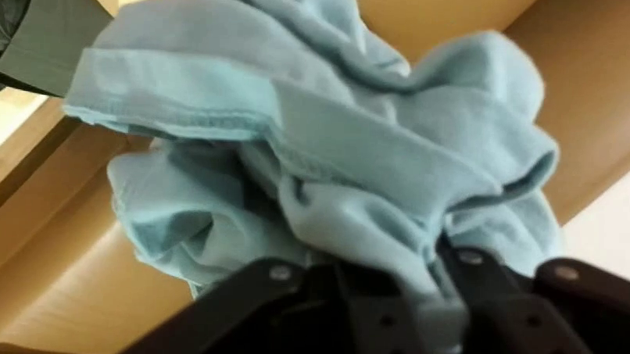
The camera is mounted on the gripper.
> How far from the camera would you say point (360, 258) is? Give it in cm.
~12.6 cm
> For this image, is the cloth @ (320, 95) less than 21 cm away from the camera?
Yes
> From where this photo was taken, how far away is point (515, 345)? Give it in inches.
~3.7 in
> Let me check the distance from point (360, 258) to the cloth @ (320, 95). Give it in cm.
~3.8 cm
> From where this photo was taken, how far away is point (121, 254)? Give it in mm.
~1264 mm
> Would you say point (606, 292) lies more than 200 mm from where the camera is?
No
